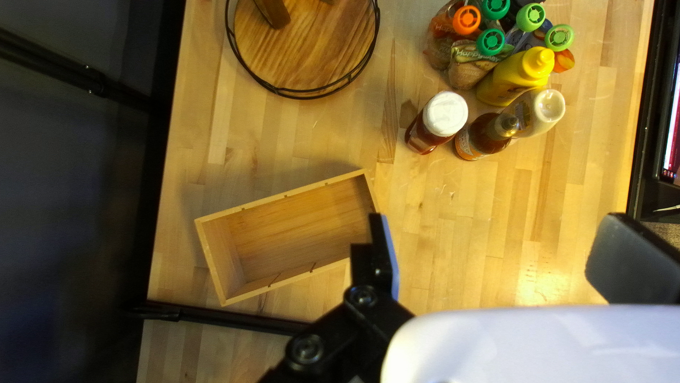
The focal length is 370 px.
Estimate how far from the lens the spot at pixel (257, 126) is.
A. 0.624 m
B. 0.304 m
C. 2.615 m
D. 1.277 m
A
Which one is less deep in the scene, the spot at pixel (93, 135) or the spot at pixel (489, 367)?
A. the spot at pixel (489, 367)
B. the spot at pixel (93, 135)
A
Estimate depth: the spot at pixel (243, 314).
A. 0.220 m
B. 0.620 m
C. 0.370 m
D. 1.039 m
B
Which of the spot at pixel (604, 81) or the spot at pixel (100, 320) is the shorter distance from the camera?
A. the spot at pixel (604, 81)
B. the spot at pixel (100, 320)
A
